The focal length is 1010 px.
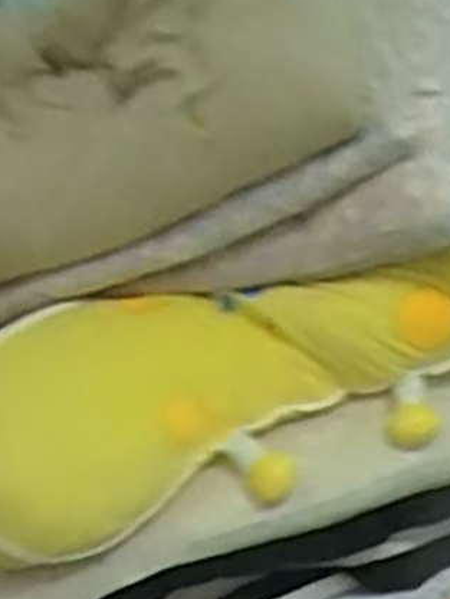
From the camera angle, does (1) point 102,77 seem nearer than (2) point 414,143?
No

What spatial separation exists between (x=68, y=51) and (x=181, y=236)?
207 mm

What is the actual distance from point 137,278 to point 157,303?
31 mm

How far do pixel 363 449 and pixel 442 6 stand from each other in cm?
43.1

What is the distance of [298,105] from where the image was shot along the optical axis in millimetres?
983

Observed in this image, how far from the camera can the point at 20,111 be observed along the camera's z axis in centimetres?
101.9

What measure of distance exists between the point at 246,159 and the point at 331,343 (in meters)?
0.20

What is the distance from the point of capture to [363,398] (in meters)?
1.04

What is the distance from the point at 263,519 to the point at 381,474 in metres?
0.12

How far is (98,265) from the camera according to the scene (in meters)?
1.01

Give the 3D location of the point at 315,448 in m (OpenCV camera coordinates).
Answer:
(0.090, 0.147, 0.994)

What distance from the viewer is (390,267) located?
97.7 cm

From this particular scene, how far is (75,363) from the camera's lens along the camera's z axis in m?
1.00

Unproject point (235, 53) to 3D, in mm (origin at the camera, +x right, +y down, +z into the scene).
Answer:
(10, -214, 926)

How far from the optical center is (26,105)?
1.02 m

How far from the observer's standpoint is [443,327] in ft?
3.23

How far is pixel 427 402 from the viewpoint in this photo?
100.1cm

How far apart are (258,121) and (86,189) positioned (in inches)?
7.47

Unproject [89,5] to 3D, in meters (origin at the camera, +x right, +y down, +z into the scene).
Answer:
(-0.125, -0.272, 0.999)
